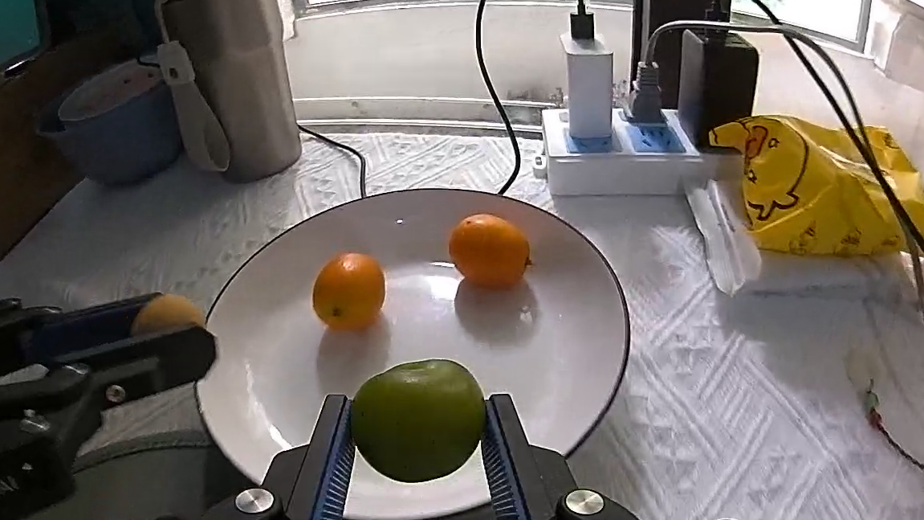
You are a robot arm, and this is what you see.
**What would you say the width of the yellow fruit near x=349, y=291 is?**
1.2 inches

**How distant is the white plate near x=550, y=341 from the power strip near x=639, y=160?**
5.4 inches

**Tell which is farther away: the white plate near x=550, y=341 or the power strip.**
the power strip

